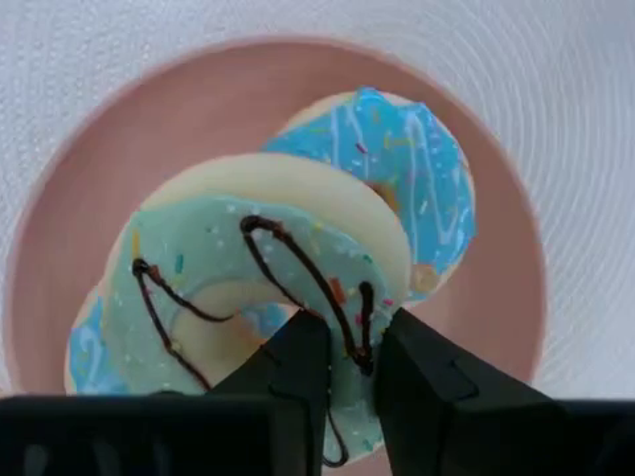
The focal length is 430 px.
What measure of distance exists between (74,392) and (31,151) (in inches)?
3.49

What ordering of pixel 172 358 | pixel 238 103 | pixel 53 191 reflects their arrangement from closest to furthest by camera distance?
pixel 172 358, pixel 53 191, pixel 238 103

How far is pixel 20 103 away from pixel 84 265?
65mm

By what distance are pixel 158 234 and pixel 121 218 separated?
74 millimetres

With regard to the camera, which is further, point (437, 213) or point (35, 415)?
point (437, 213)

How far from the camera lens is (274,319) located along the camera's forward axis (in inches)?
3.86

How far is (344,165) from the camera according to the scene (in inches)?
5.62

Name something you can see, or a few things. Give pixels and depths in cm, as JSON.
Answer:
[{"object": "pale-green donut", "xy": [250, 277], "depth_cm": 8.7}]

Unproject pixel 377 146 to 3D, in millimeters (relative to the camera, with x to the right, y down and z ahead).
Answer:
(20, -31, 144)

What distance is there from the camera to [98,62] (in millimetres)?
158

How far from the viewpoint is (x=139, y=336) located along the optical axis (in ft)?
0.320

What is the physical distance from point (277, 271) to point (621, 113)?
0.643 feet

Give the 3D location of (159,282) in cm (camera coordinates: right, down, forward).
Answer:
(-3.4, 1.0, 9.2)

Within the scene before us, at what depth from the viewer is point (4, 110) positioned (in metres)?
0.153

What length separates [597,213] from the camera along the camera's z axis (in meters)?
0.198

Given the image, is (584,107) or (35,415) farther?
(584,107)

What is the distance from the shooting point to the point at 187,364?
0.323ft

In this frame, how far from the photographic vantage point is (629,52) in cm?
19.6
